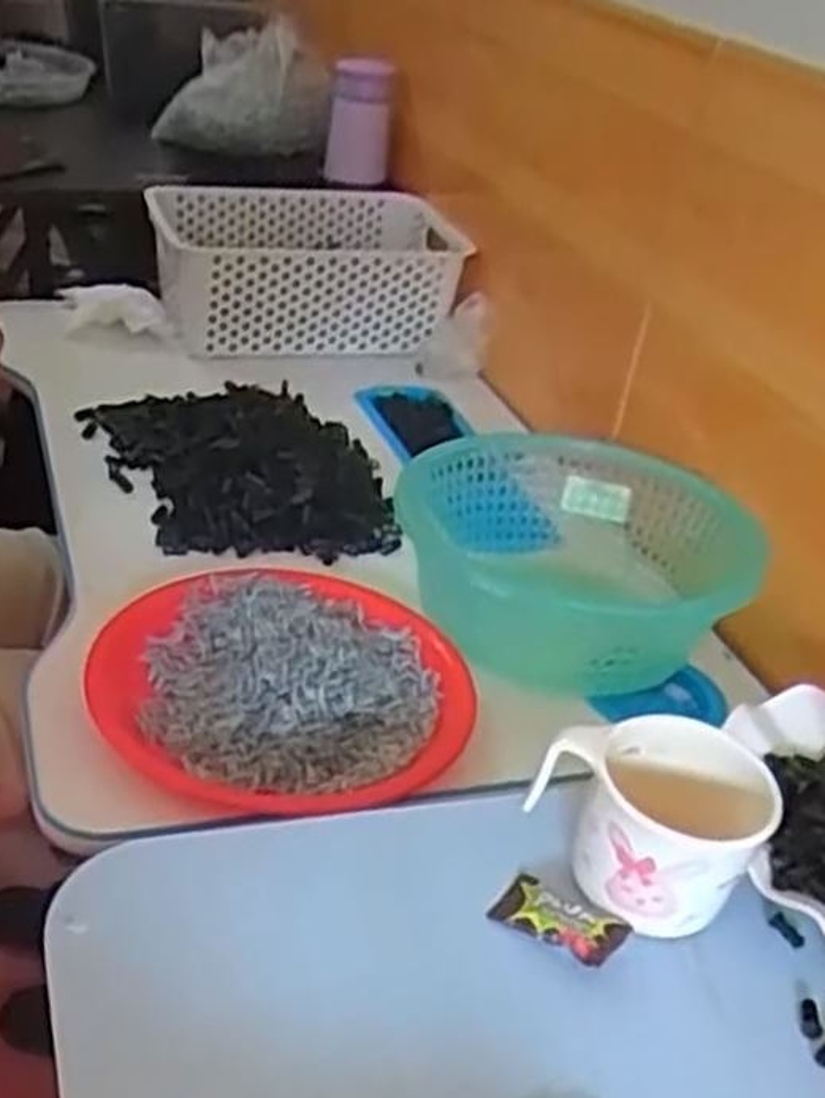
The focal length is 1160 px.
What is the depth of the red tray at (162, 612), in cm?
71.4
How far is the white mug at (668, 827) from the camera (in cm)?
50.7
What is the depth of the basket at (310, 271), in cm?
119.9
